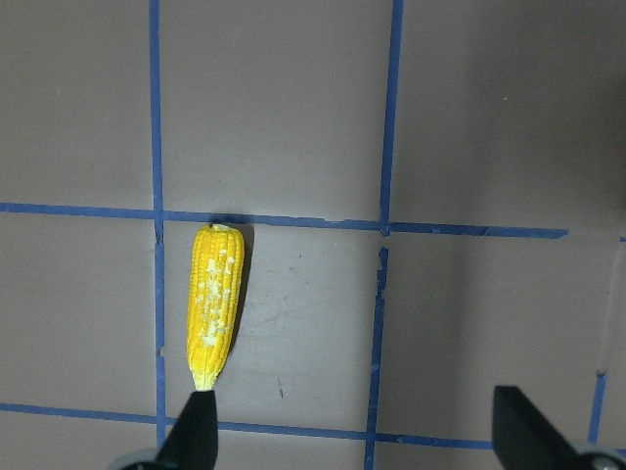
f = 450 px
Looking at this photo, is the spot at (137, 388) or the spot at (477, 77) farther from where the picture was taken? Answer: The spot at (137, 388)
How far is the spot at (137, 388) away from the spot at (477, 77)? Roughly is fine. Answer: About 0.50 metres
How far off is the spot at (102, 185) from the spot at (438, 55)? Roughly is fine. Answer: About 0.37 metres
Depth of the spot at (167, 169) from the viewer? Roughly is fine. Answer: About 0.48 metres
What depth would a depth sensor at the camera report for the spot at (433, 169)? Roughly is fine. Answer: About 0.46 metres
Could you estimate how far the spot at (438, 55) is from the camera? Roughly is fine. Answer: About 0.44 metres
